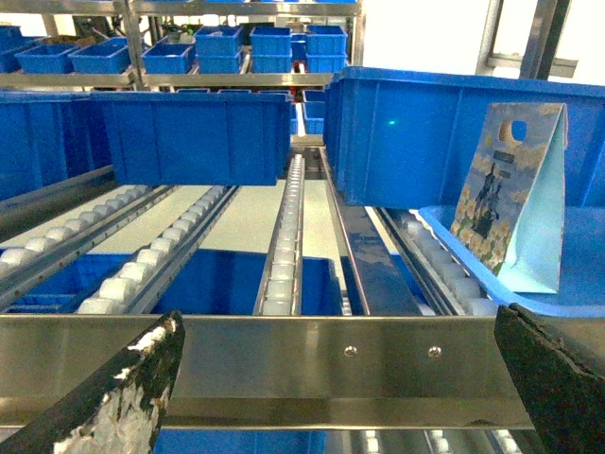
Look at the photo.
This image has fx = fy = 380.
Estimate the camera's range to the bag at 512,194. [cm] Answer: approx. 32.3 cm
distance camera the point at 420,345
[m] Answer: approx. 0.259 m
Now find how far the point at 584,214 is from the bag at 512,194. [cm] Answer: approx. 24.7 cm
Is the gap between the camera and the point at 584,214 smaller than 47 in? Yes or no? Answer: yes
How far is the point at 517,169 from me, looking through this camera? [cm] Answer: approx. 32.2 cm
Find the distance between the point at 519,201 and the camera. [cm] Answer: approx. 31.2 cm
